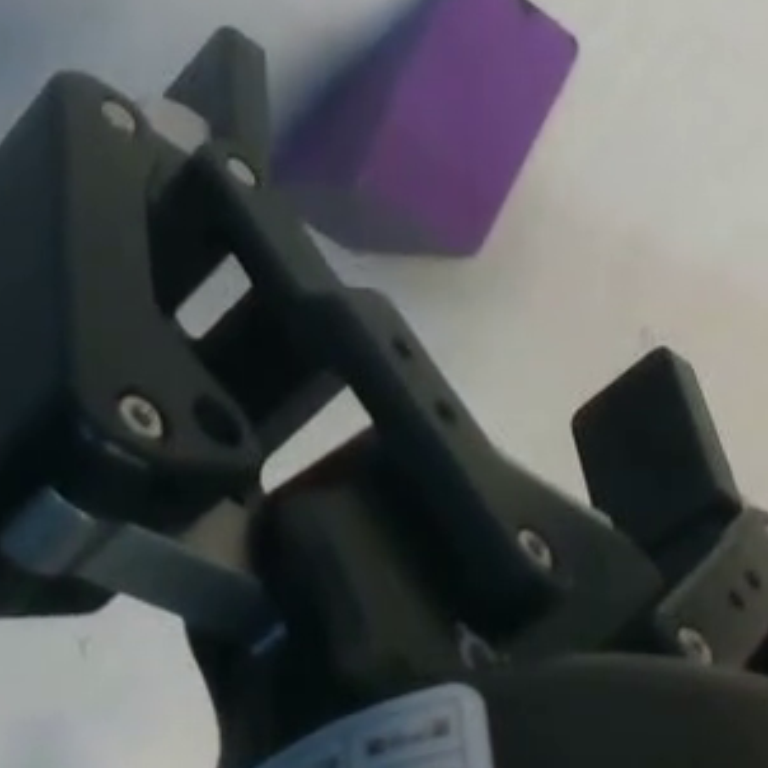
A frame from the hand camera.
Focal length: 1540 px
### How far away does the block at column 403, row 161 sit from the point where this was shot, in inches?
~10in

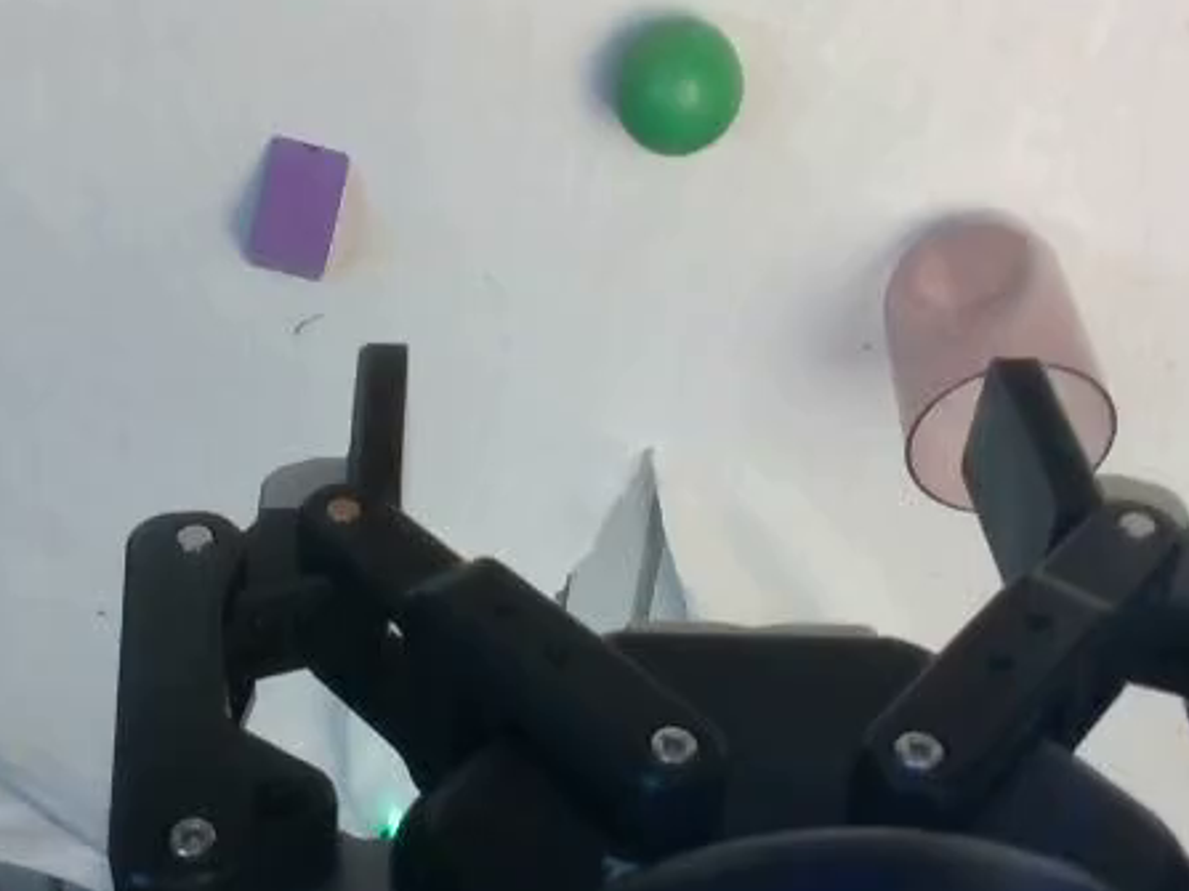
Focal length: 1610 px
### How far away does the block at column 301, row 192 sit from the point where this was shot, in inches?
~23in

